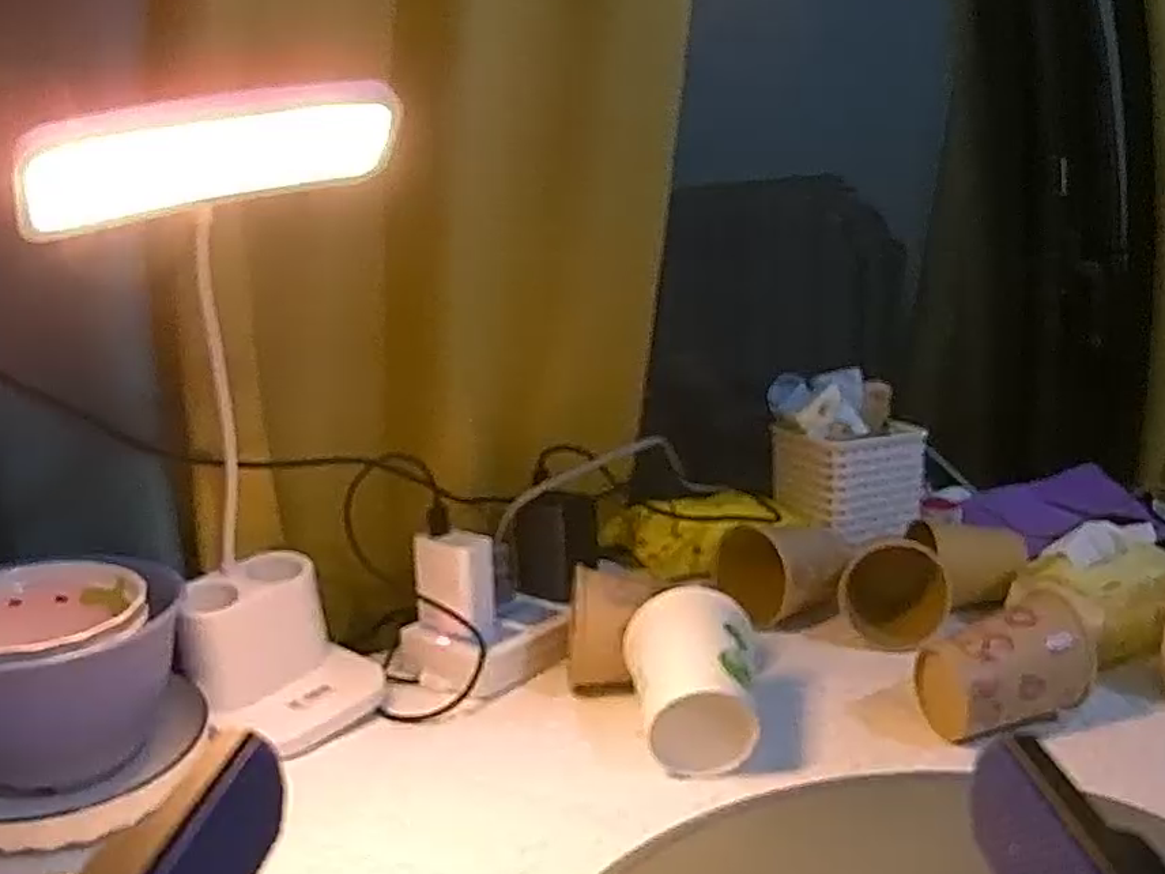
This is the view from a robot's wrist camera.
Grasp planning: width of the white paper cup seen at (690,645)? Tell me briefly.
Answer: About 5.8cm, judging by the image.
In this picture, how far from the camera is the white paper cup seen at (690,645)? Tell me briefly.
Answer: 40.4cm, roughly.
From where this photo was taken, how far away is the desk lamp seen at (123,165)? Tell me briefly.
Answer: The depth is 23.9cm.
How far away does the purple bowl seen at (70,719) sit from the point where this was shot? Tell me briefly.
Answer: About 29.5cm from the camera.
